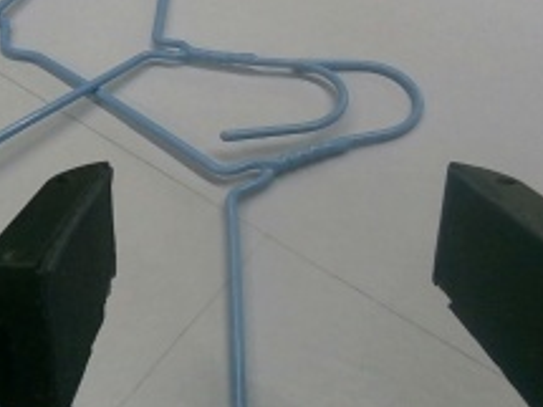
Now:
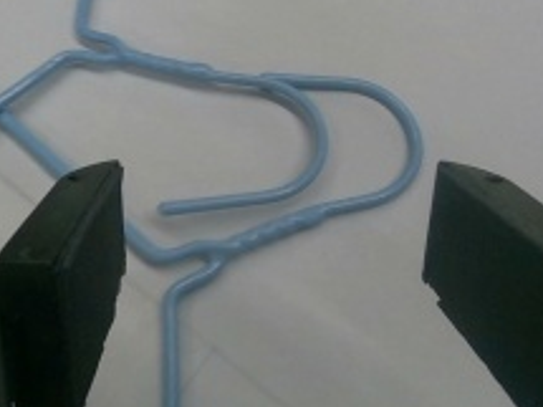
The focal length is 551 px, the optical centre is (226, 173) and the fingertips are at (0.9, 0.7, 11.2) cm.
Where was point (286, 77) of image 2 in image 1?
[316, 61]
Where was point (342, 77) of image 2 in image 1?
[358, 61]
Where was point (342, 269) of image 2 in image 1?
[366, 180]
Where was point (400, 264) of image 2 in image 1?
[413, 178]
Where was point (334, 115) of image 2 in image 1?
[353, 84]
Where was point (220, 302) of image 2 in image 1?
[271, 204]
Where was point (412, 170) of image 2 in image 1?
[416, 116]
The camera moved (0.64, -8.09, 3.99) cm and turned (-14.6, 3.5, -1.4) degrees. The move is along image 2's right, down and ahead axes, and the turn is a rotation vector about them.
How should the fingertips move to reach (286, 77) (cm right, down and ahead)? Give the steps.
Same point in image 1: (316, 61)
Lens distortion: small
With the camera's turn undone = (316, 61) rotated by (14.6, -3.5, 1.4) degrees = (293, -93)
Shift in y = -93 - 77 = -170 px
Pixels from centre = -93 - 173 = -266 px
Depth = (focal length * move down - pixels from centre * move ahead) / shift = (551 * (-8.09) - (-266) * 3.99) / (-170) = (-4457.59 - (-1061.34)) / (-170) = -3396.25 / (-170) = 20.0 cm
Right of the camera = (x - centre x) * depth / focal length = (286 - 226) * 20.0 / 551 = 2.2 cm
Down from the camera = (y - centre y) * depth / focal length = (77 - 173) * 20.0 / 551 = -3.5 cm
Offset = (right, down, depth) - fingertips = (2.2, -3.5, 20.0) - (0.9, 0.7, 11.2) = (1.3, -4.2, 8.8) cm
Between the fingers? no
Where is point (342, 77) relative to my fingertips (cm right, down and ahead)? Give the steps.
Same point in image 1: (358, 61)
Lens distortion: small
With the camera's turn undone = (358, 61) rotated by (14.6, -3.5, 1.4) degrees = (338, -91)
Shift in y = -91 - 77 = -168 px
Pixels from centre = -91 - 173 = -264 px
Depth = (focal length * move down - pixels from centre * move ahead) / shift = (551 * (-8.09) - (-264) * 3.99) / (-168) = (-4457.59 - (-1053.36)) / (-168) = -3404.23 / (-168) = 20.3 cm
Right of the camera = (x - centre x) * depth / focal length = (342 - 226) * 20.3 / 551 = 4.3 cm
Down from the camera = (y - centre y) * depth / focal length = (77 - 173) * 20.3 / 551 = -3.5 cm
Offset = (right, down, depth) - fingertips = (4.3, -3.5, 20.3) - (0.9, 0.7, 11.2) = (3.4, -4.2, 9.1) cm
Between the fingers? no
